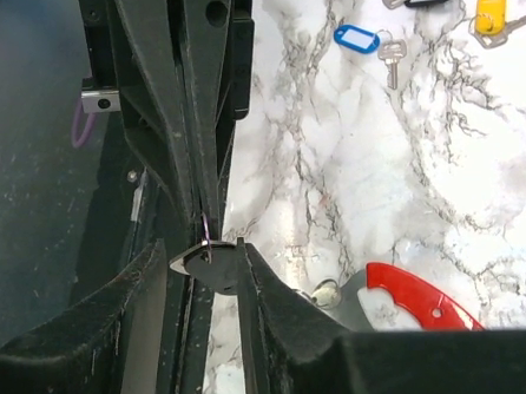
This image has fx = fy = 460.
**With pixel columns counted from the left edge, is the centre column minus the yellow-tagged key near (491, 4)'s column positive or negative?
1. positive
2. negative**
2.

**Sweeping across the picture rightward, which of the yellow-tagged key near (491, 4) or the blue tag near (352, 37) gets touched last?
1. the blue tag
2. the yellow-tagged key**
2.

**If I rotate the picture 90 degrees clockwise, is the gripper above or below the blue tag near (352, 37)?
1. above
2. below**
1.

